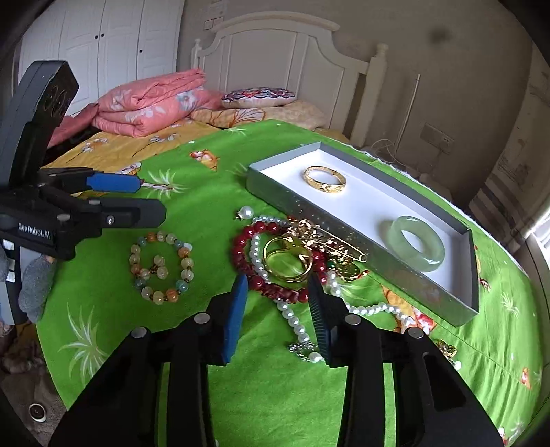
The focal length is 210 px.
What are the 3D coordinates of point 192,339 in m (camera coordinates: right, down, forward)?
(-0.030, 0.040, 0.063)

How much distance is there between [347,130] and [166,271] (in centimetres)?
111.0

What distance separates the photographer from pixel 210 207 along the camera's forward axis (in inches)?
8.63

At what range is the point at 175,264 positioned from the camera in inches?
6.36

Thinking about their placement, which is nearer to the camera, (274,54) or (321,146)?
(321,146)

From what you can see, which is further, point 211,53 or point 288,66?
point 211,53

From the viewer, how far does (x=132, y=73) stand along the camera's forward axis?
1.238 meters

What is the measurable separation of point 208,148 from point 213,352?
0.326 meters

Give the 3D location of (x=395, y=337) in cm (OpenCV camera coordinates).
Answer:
(4.9, 4.5, 6.8)

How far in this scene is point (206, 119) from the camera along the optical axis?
913 millimetres

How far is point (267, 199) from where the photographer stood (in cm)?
23.2

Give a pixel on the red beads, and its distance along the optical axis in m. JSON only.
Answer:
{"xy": [261, 282], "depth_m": 0.149}

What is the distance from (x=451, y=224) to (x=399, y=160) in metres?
0.822

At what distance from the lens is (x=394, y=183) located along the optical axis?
0.286 meters

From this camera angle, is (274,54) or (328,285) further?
(274,54)

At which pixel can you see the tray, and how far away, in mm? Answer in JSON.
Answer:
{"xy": [430, 292], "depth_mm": 149}

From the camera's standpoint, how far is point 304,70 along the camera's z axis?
0.933 meters

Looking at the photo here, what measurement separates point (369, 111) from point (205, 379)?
3.689 feet

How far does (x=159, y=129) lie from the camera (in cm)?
83.4
